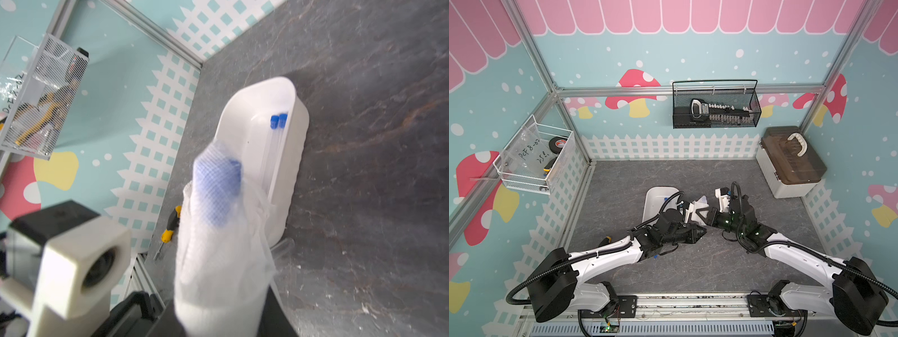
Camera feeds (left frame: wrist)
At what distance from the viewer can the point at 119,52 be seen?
0.612m

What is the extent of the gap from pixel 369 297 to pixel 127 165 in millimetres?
677

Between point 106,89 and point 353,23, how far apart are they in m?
0.659

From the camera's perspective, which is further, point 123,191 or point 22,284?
point 123,191

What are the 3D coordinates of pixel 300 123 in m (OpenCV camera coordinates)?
(0.107, -0.060, 0.268)

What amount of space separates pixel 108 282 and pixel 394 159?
273 mm

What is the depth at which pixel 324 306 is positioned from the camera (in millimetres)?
219

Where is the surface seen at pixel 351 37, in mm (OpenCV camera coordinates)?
(189, -181, 278)

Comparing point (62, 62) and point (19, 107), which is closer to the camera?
point (19, 107)

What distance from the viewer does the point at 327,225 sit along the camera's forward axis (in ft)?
0.780

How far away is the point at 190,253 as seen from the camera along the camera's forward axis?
63 mm

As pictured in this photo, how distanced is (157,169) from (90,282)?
2.152ft

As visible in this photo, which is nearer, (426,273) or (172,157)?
(426,273)

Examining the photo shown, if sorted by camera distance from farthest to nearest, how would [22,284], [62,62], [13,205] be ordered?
[13,205]
[62,62]
[22,284]

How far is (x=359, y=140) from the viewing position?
23.5cm

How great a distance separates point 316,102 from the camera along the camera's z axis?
0.294 metres

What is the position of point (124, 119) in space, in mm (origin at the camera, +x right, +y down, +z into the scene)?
(-343, -156, 635)

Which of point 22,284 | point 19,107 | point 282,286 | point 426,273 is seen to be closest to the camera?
point 22,284

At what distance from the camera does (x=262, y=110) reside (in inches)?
14.31

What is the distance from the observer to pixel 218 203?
0.065 meters

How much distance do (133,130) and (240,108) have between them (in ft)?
1.487

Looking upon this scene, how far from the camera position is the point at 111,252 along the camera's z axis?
0.098 m

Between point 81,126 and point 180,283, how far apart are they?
2.215 feet
